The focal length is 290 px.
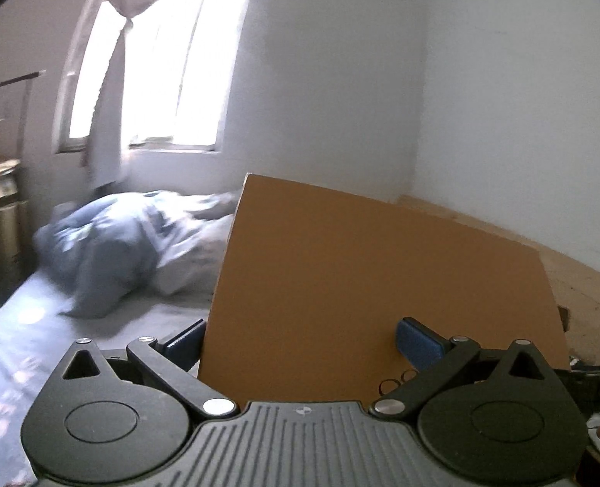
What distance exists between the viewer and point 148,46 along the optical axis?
102.0 cm

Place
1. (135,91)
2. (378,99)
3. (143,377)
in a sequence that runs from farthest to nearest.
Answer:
(378,99) > (135,91) > (143,377)

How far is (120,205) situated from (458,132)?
1.45 m

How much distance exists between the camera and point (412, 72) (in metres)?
1.34

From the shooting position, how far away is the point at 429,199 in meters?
1.41

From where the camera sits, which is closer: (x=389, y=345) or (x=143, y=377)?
(x=143, y=377)

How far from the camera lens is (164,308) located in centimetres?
78.3

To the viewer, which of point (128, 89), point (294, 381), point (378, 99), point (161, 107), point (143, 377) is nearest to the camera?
point (143, 377)

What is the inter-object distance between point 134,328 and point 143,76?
1153 millimetres

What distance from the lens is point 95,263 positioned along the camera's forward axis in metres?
0.65

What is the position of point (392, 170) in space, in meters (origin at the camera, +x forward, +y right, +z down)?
(1.479, 0.498, -0.402)

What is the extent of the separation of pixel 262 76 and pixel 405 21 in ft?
3.13

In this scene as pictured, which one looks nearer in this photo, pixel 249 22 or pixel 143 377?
pixel 143 377

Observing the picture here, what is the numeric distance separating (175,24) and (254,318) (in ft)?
5.23

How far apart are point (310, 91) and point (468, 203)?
2.963 feet

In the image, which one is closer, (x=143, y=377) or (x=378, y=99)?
(x=143, y=377)

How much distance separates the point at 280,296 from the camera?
0.13 meters

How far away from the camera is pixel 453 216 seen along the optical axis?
1.18 metres

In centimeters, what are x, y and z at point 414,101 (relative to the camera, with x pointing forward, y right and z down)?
(139.7, 63.9, -80.6)

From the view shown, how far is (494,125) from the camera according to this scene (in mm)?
959

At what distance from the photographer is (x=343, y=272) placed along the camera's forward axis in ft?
0.47

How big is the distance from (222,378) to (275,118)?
1324mm

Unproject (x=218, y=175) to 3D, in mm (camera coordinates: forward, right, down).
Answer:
(1270, -375, -316)
